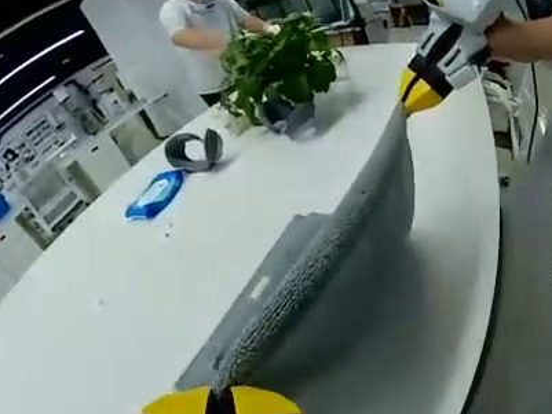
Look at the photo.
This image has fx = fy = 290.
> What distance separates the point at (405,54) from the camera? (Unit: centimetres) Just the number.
122.3
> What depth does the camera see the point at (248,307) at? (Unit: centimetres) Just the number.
37.3
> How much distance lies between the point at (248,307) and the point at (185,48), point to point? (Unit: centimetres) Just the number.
155.6
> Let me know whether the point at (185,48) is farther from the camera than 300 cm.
no
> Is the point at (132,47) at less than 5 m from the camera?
yes
